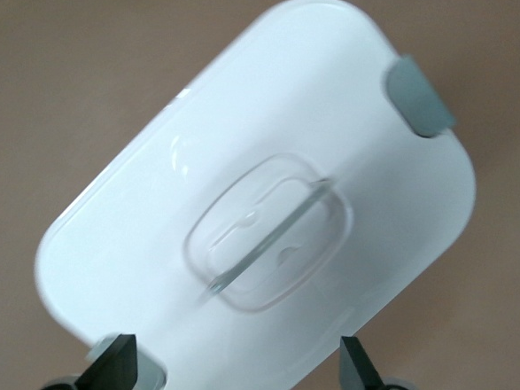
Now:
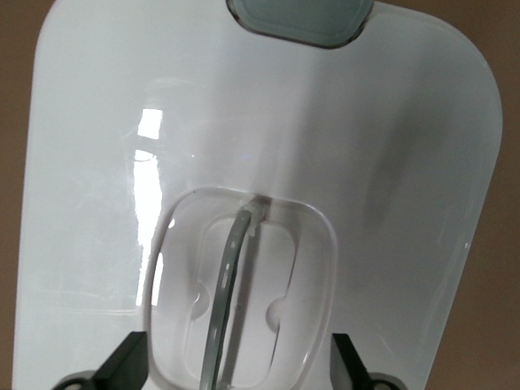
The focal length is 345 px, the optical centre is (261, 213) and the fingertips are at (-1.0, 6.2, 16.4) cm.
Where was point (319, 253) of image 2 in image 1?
[331, 236]
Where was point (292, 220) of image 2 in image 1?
[333, 207]
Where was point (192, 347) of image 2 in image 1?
[221, 246]
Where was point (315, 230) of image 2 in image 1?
[338, 222]
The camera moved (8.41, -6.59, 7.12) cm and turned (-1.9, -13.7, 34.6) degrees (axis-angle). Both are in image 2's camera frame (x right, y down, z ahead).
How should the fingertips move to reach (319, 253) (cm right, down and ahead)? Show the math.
Match in image 1: (331, 236)
Lens distortion: small
Without the rotation = (331, 236) rotated by (1.9, 13.7, -34.6) degrees = (415, 154)
Parallax in y = 154 - 253 = -99 px
Pixels from centre = 154 - 213 = -59 px
Depth = (focal length × move down - pixels from centre × move ahead) / parallax = (345 × (-6.59) - (-59) × 7.12) / (-99) = (-2273.55 - (-420.08)) / (-99) = -1853.47 / (-99) = 18.7 cm
Right of the camera = (x - centre x) × depth / focal length = (319 - 261) × 18.7 / 345 = 3.1 cm
Down from the camera = (y - centre y) × depth / focal length = (253 - 213) × 18.7 / 345 = 2.2 cm
Offset = (right, down, depth) - fingertips = (3.1, 2.2, 18.7) - (-1.0, 6.2, 16.4) = (4.1, -4.0, 2.3) cm
Between the fingers? no
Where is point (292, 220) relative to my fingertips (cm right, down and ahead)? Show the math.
Match in image 1: (333, 207)
Lens distortion: small
Without the rotation = (333, 207) rotated by (1.9, 13.7, -34.6) degrees = (399, 127)
Parallax in x = 399 - 292 = 107 px
Pixels from centre = 399 - 261 = 138 px
Depth = (focal length × move right - pixels from centre × move ahead) / parallax = (345 × 8.41 - 138 × 7.12) / 107 = (2901.45 - 982.56) / 107 = 1918.89 / 107 = 17.9 cm
Right of the camera = (x - centre x) × depth / focal length = (292 - 261) × 17.9 / 345 = 1.6 cm
Down from the camera = (y - centre y) × depth / focal length = (220 - 213) × 17.9 / 345 = 0.4 cm
Offset = (right, down, depth) - fingertips = (1.6, 0.4, 17.9) - (-1.0, 6.2, 16.4) = (2.6, -5.8, 1.5) cm
Between the fingers? no
